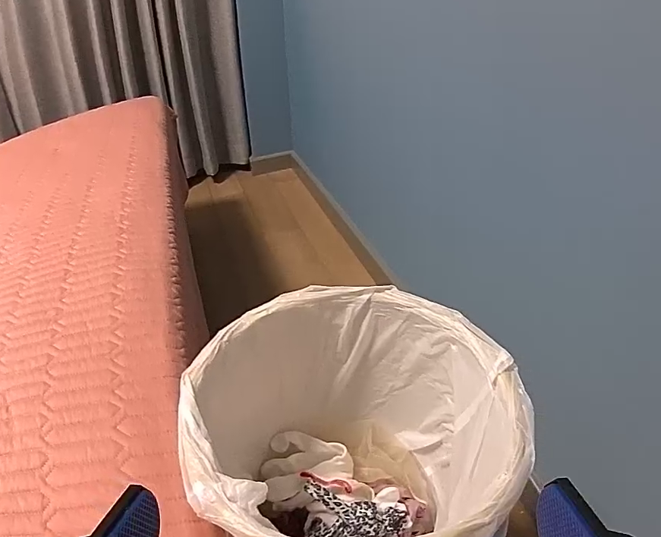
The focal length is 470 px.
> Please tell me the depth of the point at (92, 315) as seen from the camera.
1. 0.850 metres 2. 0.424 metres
2
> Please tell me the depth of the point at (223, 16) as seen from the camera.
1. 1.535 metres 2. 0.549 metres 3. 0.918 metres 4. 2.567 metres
1
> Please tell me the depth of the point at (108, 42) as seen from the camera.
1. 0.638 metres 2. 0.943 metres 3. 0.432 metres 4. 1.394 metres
4
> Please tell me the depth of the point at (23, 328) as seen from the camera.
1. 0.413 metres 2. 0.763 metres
1
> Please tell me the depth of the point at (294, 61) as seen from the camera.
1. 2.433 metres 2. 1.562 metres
2
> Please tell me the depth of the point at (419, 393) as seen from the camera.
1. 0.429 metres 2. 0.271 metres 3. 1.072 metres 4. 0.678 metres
1
